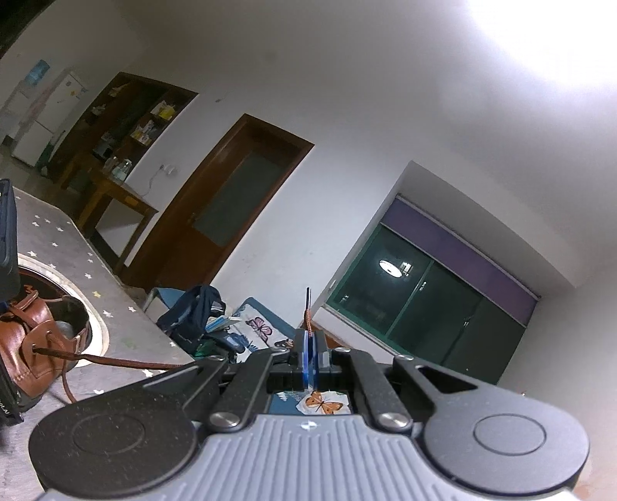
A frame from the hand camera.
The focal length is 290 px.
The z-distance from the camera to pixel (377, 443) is 0.05 m.
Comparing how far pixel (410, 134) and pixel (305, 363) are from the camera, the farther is pixel (410, 134).
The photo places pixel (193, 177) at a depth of 2.46 m.
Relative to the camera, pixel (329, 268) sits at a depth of 2.15 m.
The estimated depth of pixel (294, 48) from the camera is 2.47 m.
